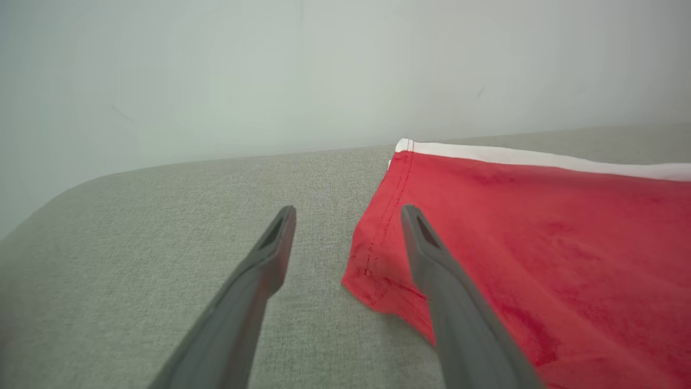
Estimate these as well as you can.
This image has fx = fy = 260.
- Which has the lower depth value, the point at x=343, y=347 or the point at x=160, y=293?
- The point at x=343, y=347, I think.
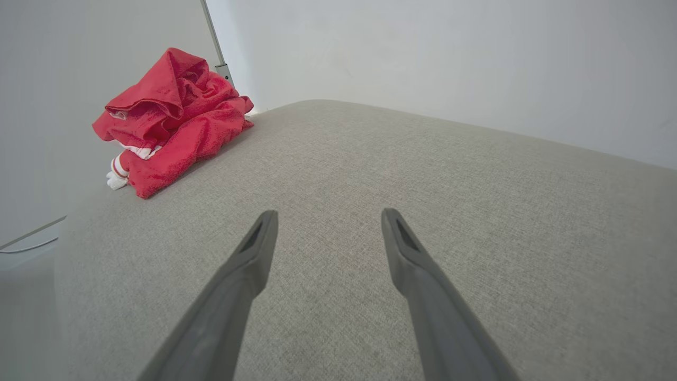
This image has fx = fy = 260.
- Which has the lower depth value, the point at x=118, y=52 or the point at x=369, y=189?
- The point at x=369, y=189, I think.
